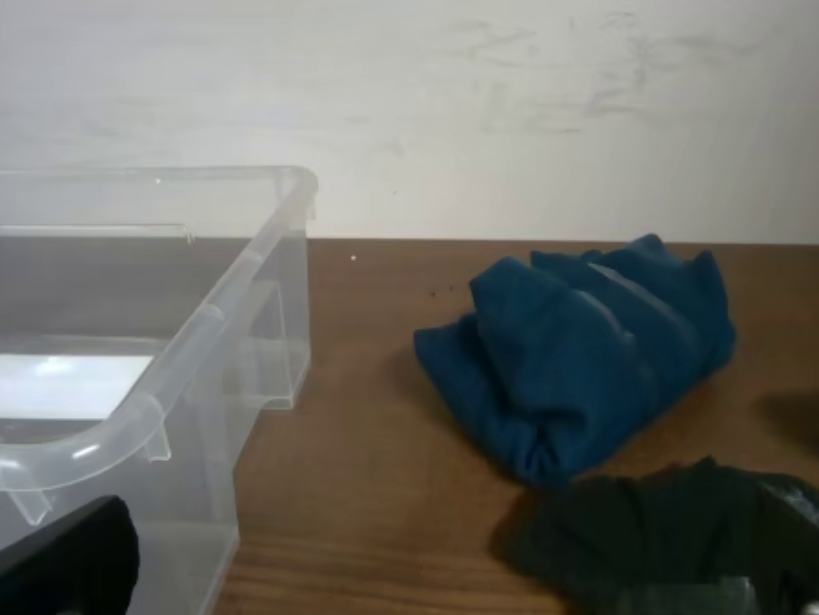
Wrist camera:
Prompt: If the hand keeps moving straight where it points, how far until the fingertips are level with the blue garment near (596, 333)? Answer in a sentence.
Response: Along the gripper's pointing direction, the blue garment near (596, 333) lies ahead of the fingertips by 20.4 cm.

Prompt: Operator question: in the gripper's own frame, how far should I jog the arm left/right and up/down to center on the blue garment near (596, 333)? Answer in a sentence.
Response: Move the gripper 9.3 cm to the right and 6.6 cm down.

